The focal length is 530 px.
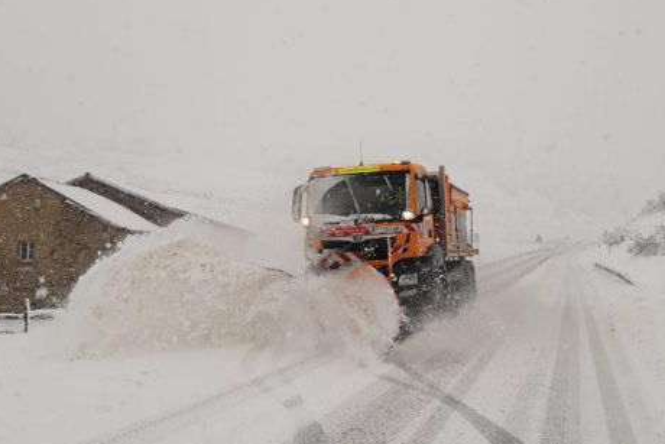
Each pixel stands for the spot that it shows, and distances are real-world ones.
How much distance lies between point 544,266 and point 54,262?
3048cm

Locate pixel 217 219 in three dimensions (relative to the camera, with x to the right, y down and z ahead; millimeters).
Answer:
(-7181, -162, 33864)

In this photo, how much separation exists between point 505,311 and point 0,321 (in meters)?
26.0

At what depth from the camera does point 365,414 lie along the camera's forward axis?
188 inches

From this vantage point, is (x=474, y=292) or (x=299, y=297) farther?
(x=474, y=292)

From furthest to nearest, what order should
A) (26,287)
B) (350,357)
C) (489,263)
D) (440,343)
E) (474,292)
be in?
1. (489,263)
2. (26,287)
3. (474,292)
4. (440,343)
5. (350,357)

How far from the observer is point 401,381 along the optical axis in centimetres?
608

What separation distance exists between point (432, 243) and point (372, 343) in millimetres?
2700

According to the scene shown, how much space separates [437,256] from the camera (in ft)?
30.8

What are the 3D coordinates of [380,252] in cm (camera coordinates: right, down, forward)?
(80, 50, 862)

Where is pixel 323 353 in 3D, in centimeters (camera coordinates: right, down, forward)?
(-13, 194, 773)

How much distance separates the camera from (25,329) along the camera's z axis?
64.0 feet

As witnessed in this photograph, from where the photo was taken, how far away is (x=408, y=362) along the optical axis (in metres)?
7.22

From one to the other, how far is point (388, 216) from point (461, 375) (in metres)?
3.39

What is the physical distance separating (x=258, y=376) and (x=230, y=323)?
2.47 m

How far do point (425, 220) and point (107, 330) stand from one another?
17.9ft

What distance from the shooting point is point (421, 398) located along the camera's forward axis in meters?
5.28

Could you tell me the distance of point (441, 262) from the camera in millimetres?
9591

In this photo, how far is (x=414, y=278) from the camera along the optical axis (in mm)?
8487

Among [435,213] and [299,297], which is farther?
[435,213]

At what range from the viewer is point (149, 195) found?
35621mm

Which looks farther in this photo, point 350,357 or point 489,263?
point 489,263

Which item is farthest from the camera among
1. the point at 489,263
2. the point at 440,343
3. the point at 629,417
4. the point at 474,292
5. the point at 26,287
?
the point at 489,263
